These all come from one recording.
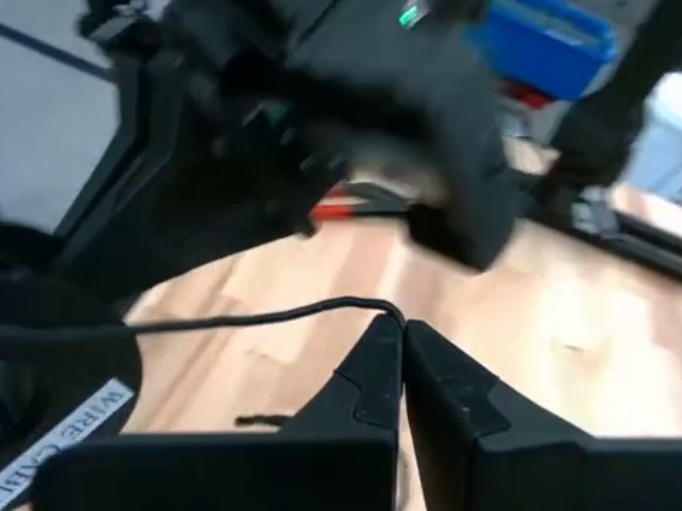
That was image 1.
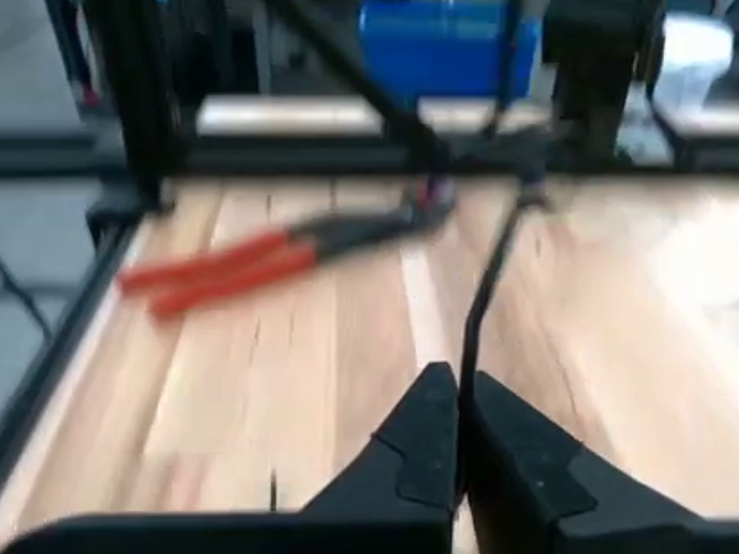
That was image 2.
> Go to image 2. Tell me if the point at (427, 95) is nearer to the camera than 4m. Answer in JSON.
{"answer": true}
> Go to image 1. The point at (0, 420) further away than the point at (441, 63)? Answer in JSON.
{"answer": true}
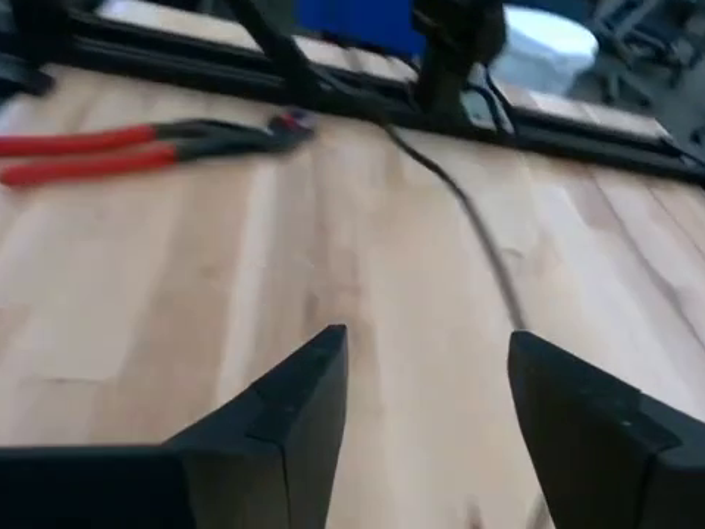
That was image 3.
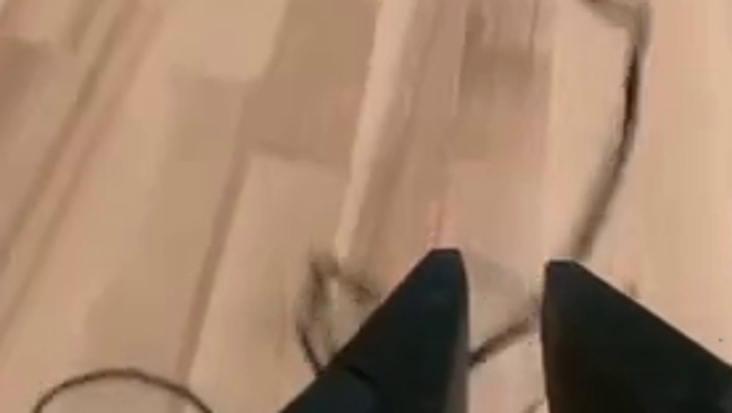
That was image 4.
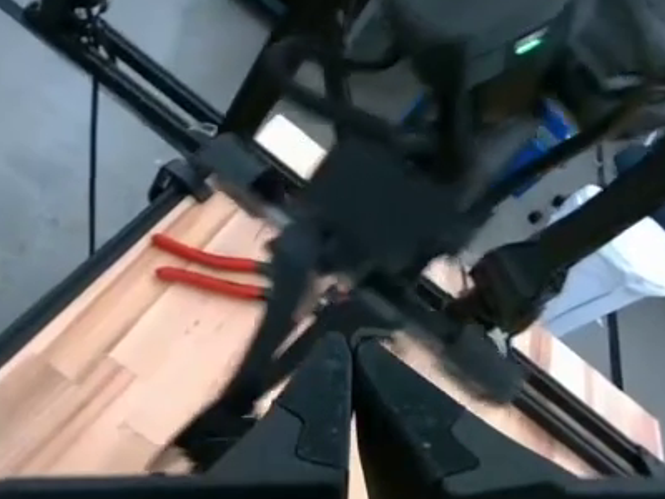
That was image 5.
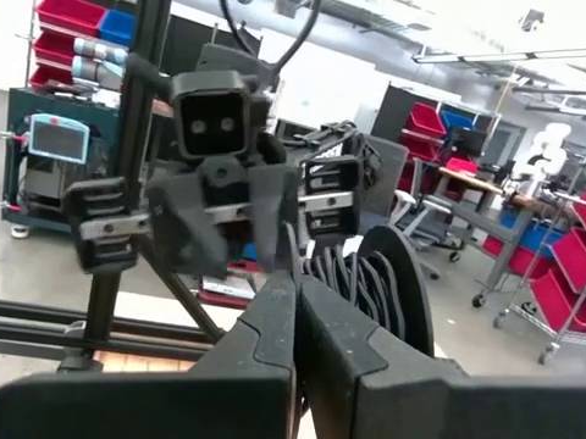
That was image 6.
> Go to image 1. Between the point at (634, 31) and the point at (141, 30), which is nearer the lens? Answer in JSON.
{"answer": "point at (141, 30)"}
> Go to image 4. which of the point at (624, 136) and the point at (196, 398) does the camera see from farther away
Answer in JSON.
{"answer": "point at (624, 136)"}
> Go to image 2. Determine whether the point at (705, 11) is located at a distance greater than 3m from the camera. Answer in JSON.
{"answer": false}
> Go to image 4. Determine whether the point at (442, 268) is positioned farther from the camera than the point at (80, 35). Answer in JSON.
{"answer": false}
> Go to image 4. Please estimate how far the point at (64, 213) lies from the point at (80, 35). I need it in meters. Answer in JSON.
{"answer_m": 0.090}
